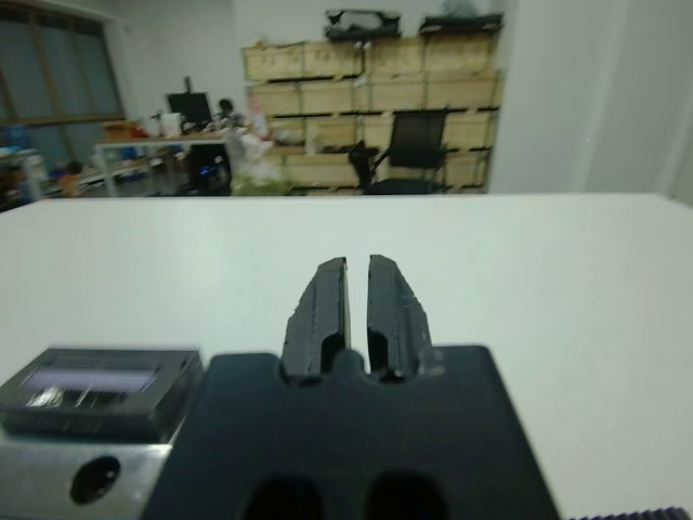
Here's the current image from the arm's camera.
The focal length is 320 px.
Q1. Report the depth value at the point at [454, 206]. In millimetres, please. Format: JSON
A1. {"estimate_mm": 589}

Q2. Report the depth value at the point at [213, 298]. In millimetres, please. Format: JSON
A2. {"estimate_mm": 328}

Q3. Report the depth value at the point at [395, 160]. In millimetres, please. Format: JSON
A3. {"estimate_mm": 2478}

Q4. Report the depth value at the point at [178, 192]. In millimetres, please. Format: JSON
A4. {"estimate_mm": 4035}

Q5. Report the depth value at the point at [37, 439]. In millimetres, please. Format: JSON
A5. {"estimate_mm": 182}

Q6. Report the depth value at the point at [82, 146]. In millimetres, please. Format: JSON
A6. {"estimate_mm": 4348}

